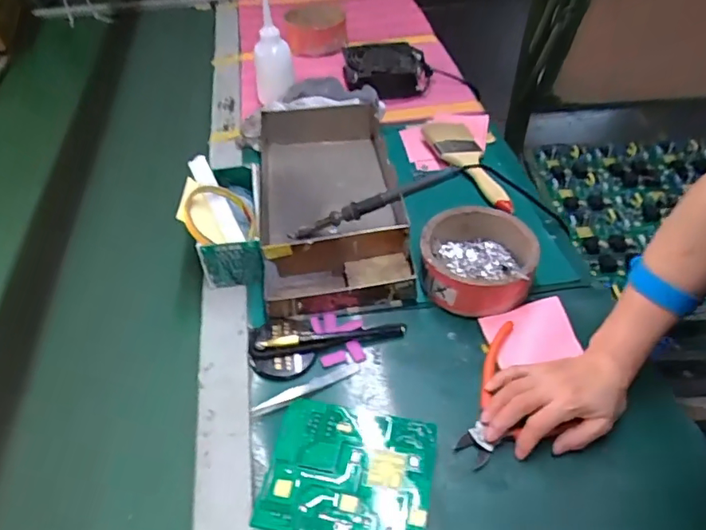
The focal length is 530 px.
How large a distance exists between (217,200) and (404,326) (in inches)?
10.13

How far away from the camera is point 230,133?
0.83m

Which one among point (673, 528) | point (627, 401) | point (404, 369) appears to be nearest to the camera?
point (673, 528)

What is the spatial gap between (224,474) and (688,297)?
0.42 metres

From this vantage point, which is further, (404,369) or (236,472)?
(404,369)

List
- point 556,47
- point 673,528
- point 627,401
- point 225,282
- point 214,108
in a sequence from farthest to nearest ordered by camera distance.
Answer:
point 556,47 > point 214,108 > point 225,282 > point 627,401 > point 673,528

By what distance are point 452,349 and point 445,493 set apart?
0.15 meters

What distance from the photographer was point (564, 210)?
3.674 ft

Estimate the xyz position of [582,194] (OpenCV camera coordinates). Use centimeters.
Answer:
(50.4, -15.5, 115.4)

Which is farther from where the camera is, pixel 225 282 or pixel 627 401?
pixel 225 282

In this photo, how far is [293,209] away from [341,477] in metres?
0.35

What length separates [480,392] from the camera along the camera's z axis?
1.633ft

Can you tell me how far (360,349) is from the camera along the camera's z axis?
53.7 cm

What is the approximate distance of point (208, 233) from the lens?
1.874 ft

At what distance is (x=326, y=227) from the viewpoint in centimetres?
63.0

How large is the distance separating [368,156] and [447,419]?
1.369ft

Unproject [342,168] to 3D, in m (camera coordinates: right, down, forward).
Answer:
(-0.015, -0.137, 0.745)

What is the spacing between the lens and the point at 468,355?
1.735 ft

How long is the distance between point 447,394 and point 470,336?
7.4 cm

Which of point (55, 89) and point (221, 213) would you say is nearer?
point (221, 213)

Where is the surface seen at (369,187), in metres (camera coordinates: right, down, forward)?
(0.022, -0.103, 0.701)

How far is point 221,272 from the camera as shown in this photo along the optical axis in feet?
1.91

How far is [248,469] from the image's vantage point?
0.45 meters
